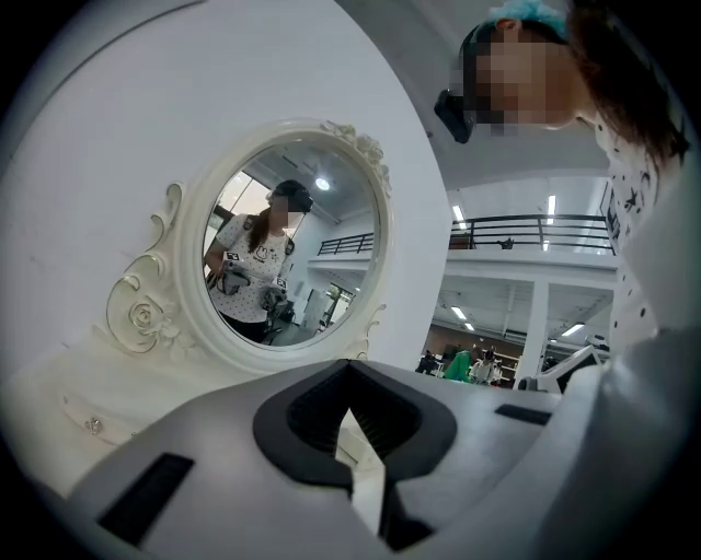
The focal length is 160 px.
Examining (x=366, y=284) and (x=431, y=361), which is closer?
(x=366, y=284)

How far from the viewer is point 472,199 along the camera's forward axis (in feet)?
13.670

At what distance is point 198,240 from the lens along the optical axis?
228 millimetres

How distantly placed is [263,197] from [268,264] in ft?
0.489

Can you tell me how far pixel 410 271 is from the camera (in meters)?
0.668

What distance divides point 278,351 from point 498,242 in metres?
4.290

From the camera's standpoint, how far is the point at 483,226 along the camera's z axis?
9.990 ft

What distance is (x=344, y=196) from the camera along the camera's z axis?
0.446 metres

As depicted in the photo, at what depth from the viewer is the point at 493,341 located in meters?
5.287

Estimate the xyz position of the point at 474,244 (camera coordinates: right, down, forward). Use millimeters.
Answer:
(2655, -766, 2986)

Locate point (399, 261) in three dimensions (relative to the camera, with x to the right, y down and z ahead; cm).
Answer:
(18.4, -6.9, 59.9)

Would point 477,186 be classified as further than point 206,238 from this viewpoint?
Yes

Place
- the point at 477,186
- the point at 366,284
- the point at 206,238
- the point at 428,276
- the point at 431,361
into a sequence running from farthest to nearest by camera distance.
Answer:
the point at 431,361 → the point at 477,186 → the point at 428,276 → the point at 366,284 → the point at 206,238

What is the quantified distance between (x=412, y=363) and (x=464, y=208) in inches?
230.82

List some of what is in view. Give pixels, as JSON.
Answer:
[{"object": "oval scroll-framed mirror", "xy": [289, 252]}]

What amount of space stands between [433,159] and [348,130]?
820 millimetres

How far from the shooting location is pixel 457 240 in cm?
320.3

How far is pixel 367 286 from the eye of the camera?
0.514m
